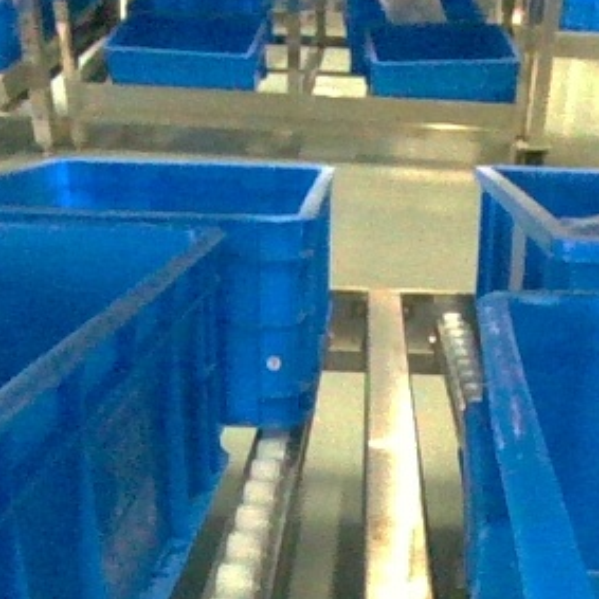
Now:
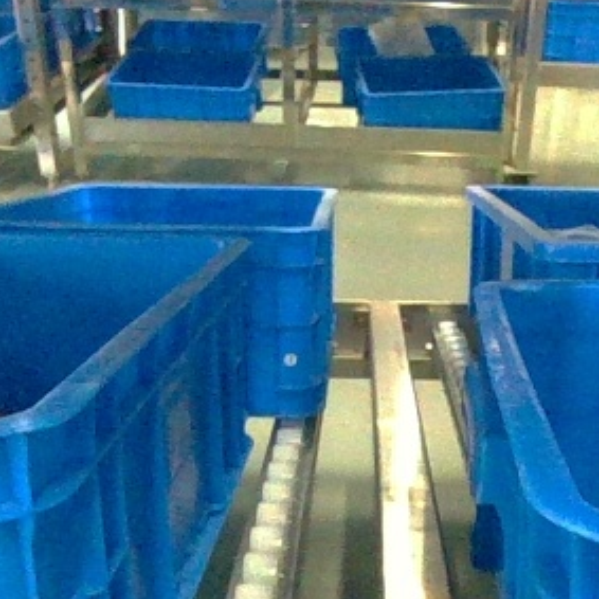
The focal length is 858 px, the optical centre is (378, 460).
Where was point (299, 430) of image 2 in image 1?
[283, 442]
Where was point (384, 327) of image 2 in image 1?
[382, 320]
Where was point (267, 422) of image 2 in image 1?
[248, 432]
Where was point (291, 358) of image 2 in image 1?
[274, 362]
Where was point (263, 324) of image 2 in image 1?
[243, 323]
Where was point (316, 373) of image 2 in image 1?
[303, 377]
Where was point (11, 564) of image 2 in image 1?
out of view
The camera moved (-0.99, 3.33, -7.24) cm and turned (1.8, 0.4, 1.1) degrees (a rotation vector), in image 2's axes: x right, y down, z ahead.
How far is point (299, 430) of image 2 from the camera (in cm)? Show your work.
Same point in image 1: (283, 442)
Lens distortion: small
With the camera's turn undone = (283, 442) rotated by (-1.8, -0.4, -1.1) degrees = (277, 471)
Disparity in y = 471 − 430 = 41 px
Pixels from centre = 471 − 460 = 11 px
Depth = (focal length × move down − pixels from centre × move ahead) / disparity = (858 × 3.33 − 11 × (-7.24)) / 41 = (2857.14 − (-79.64)) / 41 = 2936.78 / 41 = 71.6 cm
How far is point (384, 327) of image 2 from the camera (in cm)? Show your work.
Same point in image 1: (382, 320)
Lens distortion: small
With the camera's turn undone = (382, 320) rotated by (-1.8, -0.4, -1.1) degrees = (374, 348)
Disparity in y = 348 − 327 = 21 px
Pixels from centre = 348 − 460 = -112 px
Depth = (focal length × move down − pixels from centre × move ahead) / disparity = (858 × 3.33 − (-112) × (-7.24)) / 21 = (2857.14 − 810.88) / 21 = 2046.26 / 21 = 97.4 cm
